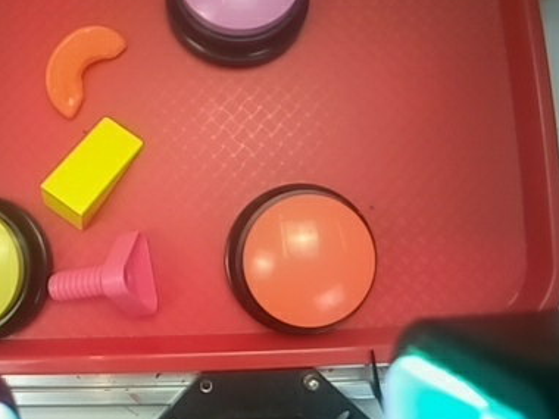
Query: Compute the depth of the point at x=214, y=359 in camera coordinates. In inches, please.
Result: The point at x=214, y=359 sits about 11.3 inches away.
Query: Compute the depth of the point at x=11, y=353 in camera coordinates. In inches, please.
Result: The point at x=11, y=353 sits about 10.7 inches away.
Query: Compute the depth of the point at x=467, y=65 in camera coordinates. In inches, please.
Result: The point at x=467, y=65 sits about 13.4 inches away.
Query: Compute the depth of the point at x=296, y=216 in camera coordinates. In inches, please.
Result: The point at x=296, y=216 sits about 11.0 inches away.
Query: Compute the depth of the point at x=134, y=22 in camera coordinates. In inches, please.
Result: The point at x=134, y=22 sits about 12.2 inches away.
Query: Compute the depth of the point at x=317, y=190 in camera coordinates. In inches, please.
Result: The point at x=317, y=190 sits about 11.7 inches away.
